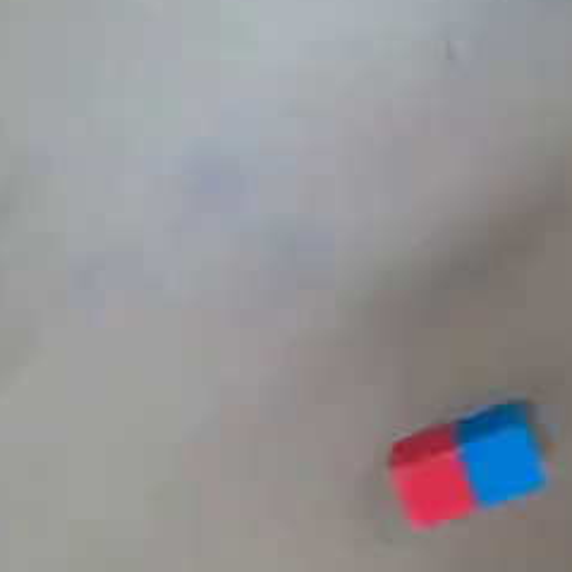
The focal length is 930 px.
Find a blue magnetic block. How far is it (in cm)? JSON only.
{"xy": [501, 451], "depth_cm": 45.1}
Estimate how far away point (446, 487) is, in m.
0.455
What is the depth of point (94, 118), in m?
0.439
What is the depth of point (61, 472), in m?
0.487
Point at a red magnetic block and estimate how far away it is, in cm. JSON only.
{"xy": [431, 477], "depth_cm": 45.4}
